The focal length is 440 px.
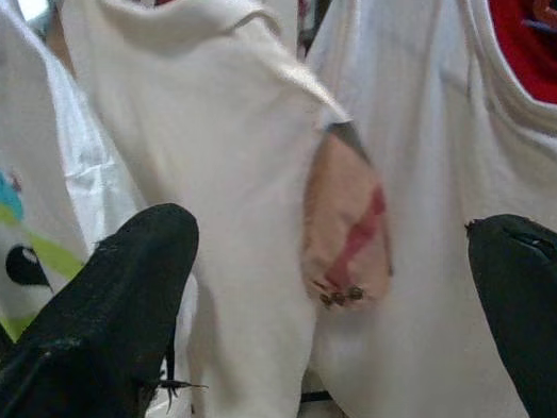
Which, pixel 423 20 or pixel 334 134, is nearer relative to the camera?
pixel 334 134

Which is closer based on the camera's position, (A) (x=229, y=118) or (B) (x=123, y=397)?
(B) (x=123, y=397)

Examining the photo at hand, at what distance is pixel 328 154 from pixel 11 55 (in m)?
0.195

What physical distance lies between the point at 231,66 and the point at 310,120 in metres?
0.061

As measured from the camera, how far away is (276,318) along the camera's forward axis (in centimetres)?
40.0

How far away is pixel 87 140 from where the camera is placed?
0.234 metres

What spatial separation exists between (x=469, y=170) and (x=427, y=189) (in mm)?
46

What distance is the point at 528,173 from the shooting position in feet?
1.079

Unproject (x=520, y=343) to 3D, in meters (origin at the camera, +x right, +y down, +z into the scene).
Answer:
(0.045, 0.025, 0.079)

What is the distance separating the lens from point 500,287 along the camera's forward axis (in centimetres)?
8.6

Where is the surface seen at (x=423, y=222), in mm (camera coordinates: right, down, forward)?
(143, 14, 417)

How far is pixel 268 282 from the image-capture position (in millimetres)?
371

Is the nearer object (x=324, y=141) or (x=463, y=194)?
(x=324, y=141)

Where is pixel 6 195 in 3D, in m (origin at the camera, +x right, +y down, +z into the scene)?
(-0.288, -0.015, 0.471)

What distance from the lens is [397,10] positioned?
329 millimetres

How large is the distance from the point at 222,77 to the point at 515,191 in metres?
0.250

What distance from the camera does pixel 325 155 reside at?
251mm

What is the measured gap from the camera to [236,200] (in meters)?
0.332

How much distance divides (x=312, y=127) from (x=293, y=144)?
0.069 ft

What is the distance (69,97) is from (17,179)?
0.748 ft

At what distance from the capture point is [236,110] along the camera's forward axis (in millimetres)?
281

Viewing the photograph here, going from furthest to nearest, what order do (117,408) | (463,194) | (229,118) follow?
(463,194), (229,118), (117,408)

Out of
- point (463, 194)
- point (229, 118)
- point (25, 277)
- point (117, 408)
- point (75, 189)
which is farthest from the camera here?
point (25, 277)
